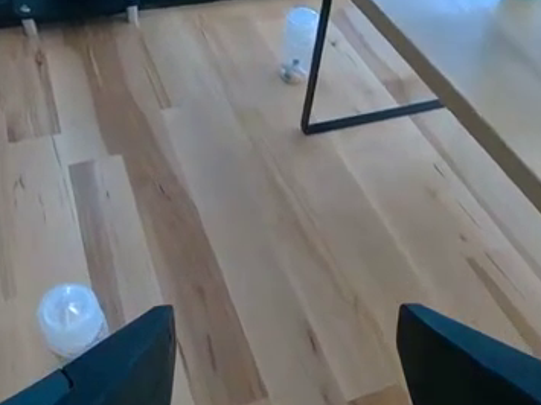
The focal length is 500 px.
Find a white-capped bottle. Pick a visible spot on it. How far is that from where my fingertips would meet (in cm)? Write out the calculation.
Where the fingertips would meet: at (294, 324), depth ~ 10.9 cm
White-capped bottle: at (69, 318), depth ~ 25.8 cm
Ahead = object depth - fingertip depth = 25.8 - 10.9 = 14.9 cm
Right of the fingertips ~ -10.3 cm
Down from the fingertips ~ 2.3 cm
Total distance = sqrt(ahead**2 + right**2 + down**2) = sqrt(14.9**2 + (-10.3)**2 + 2.3**2) = 18.3 cm
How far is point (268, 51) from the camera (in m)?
0.521
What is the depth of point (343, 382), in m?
0.309
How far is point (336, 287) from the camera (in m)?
0.351
